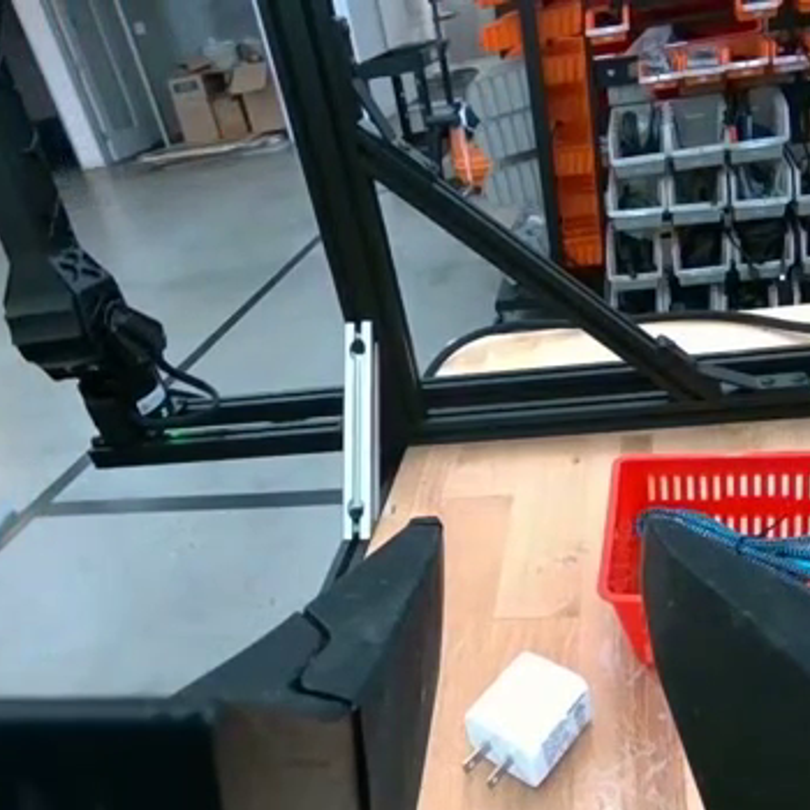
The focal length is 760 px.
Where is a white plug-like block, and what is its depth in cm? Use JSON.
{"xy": [528, 716], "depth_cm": 32.3}
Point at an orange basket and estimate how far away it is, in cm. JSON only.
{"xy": [801, 494], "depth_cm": 40.5}
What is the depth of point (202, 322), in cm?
306.7
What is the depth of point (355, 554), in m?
0.485
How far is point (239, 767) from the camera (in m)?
0.037
